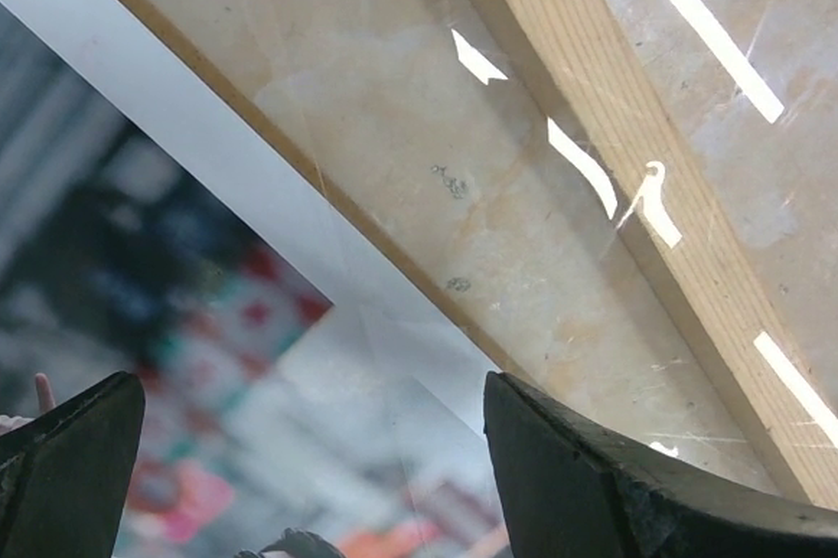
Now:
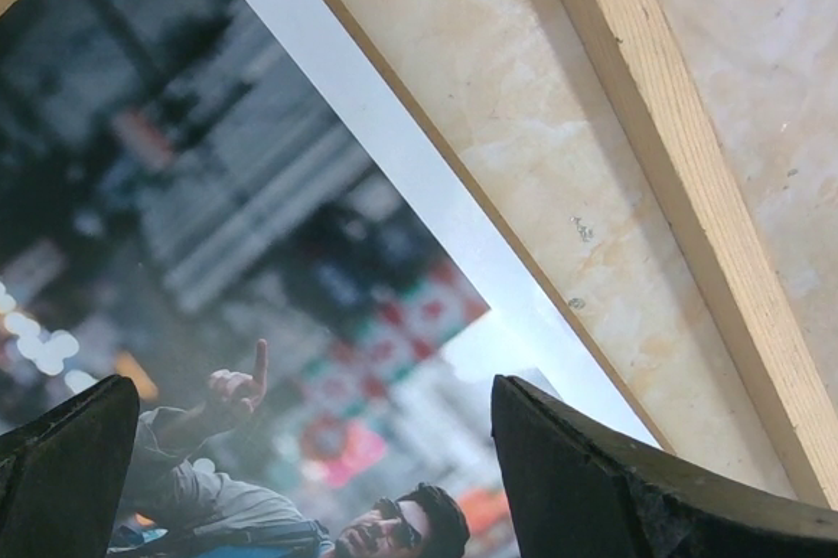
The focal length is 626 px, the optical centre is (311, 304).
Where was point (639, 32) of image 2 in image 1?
out of view
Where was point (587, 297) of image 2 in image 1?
[472, 275]
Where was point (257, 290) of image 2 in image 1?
[16, 311]
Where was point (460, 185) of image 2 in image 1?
[259, 139]
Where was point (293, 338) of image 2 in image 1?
[79, 368]
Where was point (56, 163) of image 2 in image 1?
out of view
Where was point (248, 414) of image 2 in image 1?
hidden
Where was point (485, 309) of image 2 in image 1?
[326, 306]
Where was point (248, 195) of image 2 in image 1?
out of view
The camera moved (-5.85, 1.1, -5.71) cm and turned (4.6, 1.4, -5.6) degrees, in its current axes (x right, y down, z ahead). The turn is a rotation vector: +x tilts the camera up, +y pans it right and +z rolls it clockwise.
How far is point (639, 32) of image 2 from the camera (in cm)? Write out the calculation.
Match in image 1: out of view, so can't triangulate
Depth by eye ~ 18.4 cm
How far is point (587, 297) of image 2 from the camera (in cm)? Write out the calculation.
Match in image 1: (472, 275)
Lens distortion: small
Corrected for the turn = (472, 275) rotated by (-4.6, -1.4, 5.6) degrees = (455, 340)
Shift in x = 455 - 587 = -132 px
Pixels from centre = 455 - 311 = 144 px
Depth = (focal length * move right - pixels from centre * move ahead) / shift = (626 * (-5.85) - 144 * (-5.71)) / (-132) = (-3662.1 - (-822.24)) / (-132) = -2839.86 / (-132) = 21.5 cm
